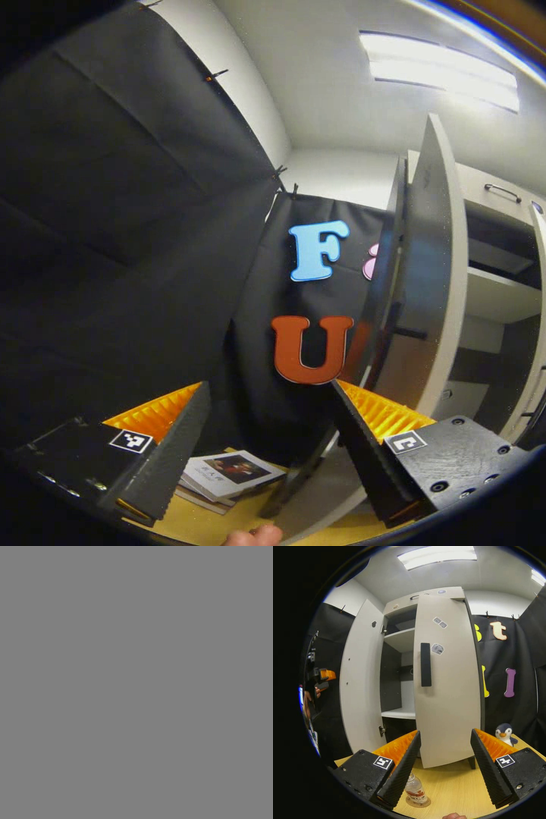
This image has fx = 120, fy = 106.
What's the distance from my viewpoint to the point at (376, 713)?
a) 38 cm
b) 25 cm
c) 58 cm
c

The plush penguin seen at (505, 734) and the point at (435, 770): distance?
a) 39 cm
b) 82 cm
a

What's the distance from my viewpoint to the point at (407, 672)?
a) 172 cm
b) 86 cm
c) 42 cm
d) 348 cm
b

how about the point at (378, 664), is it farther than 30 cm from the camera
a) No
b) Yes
b

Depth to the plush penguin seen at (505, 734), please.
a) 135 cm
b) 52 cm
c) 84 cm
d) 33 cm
d

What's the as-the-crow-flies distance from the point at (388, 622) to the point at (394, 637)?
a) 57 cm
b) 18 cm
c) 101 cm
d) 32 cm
b

